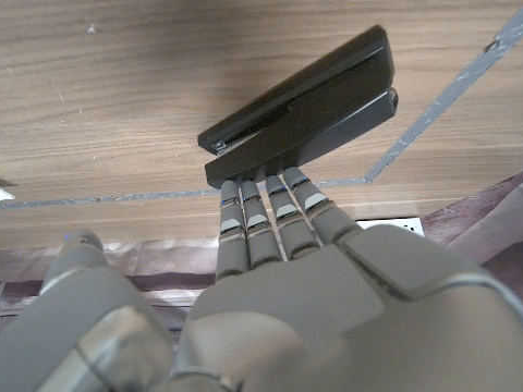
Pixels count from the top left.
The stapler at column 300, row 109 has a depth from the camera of 16.1 cm.
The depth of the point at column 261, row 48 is 14.6 cm.
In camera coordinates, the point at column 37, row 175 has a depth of 25.3 cm.
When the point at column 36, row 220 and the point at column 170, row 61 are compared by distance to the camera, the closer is the point at column 170, row 61.
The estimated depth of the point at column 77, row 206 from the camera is 34.1 cm.
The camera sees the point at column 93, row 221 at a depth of 40.7 cm.
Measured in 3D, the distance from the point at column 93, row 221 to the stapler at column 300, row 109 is 41.3 cm.
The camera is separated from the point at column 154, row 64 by 14.7 cm.
